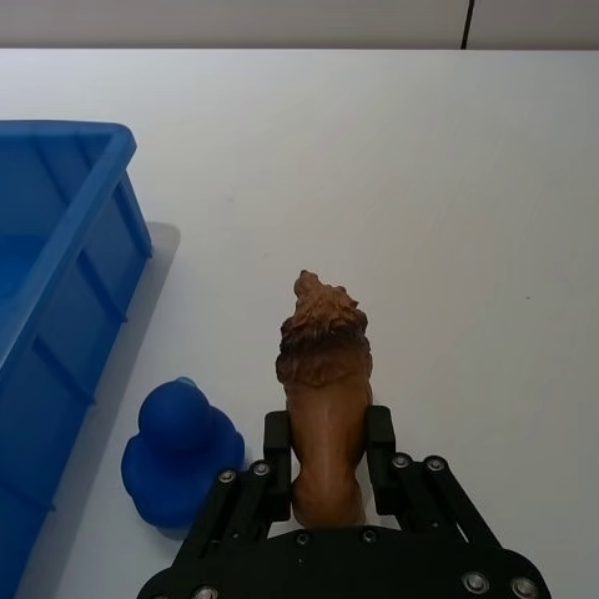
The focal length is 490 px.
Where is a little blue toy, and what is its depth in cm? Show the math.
Location: (186, 442)
Edge pixels: (133, 501), (214, 408)
Size in the image = √((214 - 133)² + (501 - 408)²) = 123 px
Physical size ≈ 4.5 cm
Distance = focal length × physical size / size in the image = 490 × 4.5 / 123 = 17.9 cm
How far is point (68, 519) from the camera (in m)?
0.20
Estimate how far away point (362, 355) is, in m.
0.17
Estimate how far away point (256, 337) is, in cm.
25.3
